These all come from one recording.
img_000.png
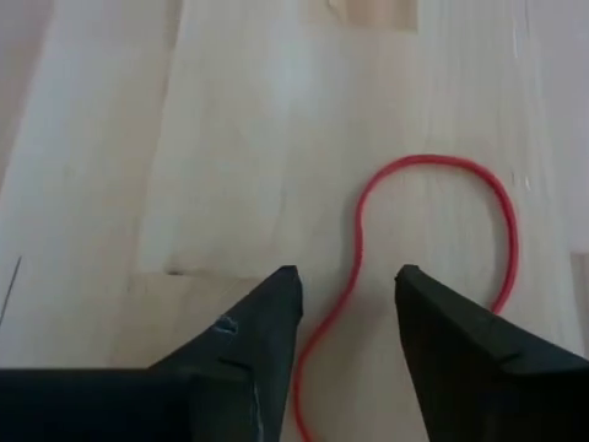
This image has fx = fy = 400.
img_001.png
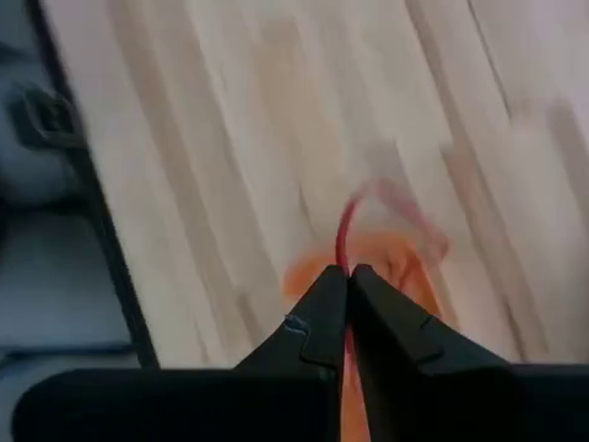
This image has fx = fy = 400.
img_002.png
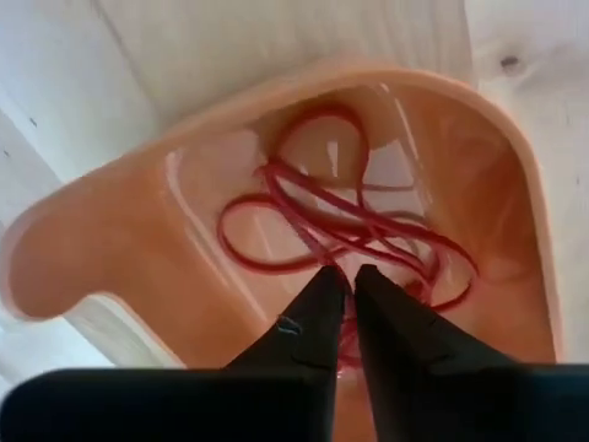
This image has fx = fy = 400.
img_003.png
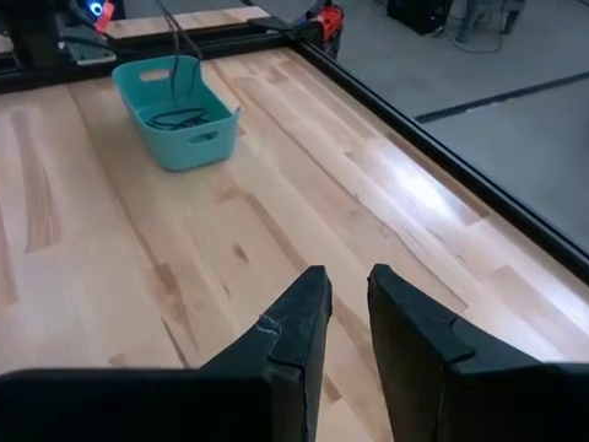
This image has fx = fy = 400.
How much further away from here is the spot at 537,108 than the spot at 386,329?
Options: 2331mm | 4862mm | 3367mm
2331mm
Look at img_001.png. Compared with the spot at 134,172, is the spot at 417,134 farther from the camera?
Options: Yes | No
No
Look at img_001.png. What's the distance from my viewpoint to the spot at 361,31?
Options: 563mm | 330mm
330mm
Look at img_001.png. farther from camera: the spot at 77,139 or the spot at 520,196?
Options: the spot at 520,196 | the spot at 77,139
the spot at 77,139
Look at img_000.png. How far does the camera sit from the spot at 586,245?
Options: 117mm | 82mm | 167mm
117mm
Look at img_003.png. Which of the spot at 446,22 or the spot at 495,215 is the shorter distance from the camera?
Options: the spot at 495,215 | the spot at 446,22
the spot at 495,215
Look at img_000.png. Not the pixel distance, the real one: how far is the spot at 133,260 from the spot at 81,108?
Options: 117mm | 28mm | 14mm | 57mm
57mm
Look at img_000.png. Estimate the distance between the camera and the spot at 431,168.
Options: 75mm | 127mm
127mm
